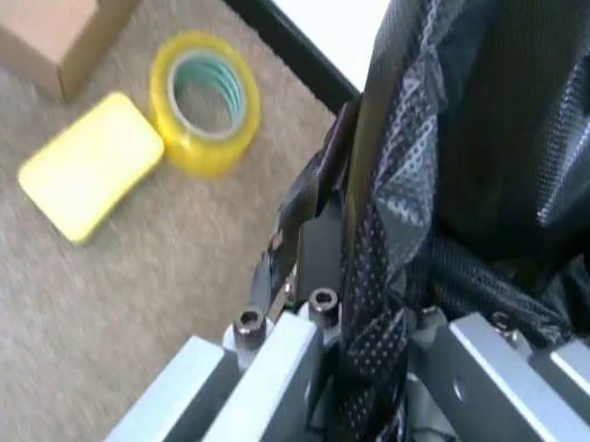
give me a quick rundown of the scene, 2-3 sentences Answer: Wrist view looking down at a beige-brown, carpet-like surface, with silver gripper parts along the bottom edge. A roll of yellow tape, a yellow rounded block that looks like a sponge, and part of a brown cardboard box are on the left. Shiny black perforated material fills much of the right side, and part of a white panel with a black edge shows at the top.
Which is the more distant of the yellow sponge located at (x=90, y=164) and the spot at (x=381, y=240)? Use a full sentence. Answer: Looking at the yellow sponge located at (x=90, y=164) and the spot at (x=381, y=240), the one further back is the yellow sponge located at (x=90, y=164).
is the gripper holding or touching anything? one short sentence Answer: Yes, crumpled black plastic-like material is bunched up between and against the gripper's fingers.
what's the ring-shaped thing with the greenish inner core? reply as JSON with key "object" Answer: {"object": "roll of tape"}
